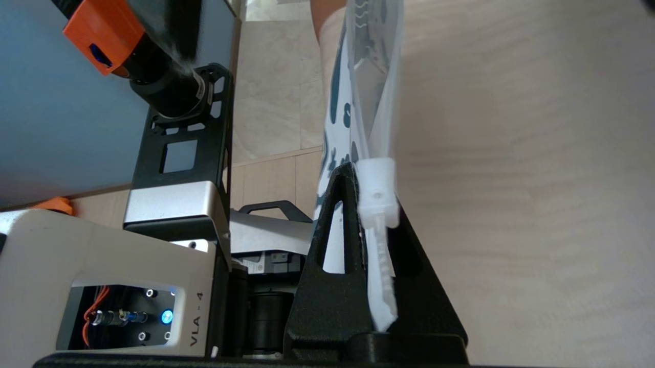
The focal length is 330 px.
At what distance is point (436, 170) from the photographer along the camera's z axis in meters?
0.221

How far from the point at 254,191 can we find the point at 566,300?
3.781 feet

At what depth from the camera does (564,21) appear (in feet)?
0.805

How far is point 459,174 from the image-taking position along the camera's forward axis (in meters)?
0.216

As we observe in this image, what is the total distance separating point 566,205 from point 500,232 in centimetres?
4.1

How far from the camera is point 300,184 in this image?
47.06 inches

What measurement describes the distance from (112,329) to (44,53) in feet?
2.406

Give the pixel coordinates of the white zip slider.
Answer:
(378, 191)

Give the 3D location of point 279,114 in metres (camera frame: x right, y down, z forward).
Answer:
(-0.209, -0.301, 1.399)

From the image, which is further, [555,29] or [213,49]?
[213,49]

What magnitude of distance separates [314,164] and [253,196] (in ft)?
0.850

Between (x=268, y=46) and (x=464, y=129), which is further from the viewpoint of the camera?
(x=268, y=46)

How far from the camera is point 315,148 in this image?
4.106 feet

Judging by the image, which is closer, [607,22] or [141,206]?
[607,22]

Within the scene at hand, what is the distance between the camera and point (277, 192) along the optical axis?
1.211 metres

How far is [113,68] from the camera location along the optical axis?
40.1cm

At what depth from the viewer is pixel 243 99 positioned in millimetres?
1519

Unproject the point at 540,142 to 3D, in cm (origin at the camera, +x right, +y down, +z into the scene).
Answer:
(13.7, -2.7, 21.1)
